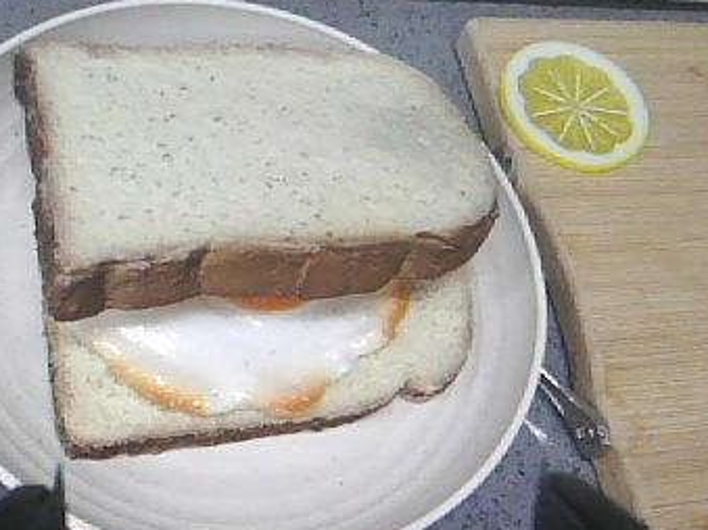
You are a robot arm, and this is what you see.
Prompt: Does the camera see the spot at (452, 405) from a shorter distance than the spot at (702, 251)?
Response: Yes

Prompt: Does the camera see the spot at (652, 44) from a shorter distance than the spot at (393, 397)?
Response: No

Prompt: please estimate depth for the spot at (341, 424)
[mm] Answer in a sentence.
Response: It's roughly 311 mm from the lens.

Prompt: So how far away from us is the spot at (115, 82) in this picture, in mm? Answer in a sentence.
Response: It's 313 mm away.

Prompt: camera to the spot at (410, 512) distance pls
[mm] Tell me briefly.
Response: Approximately 283 mm.

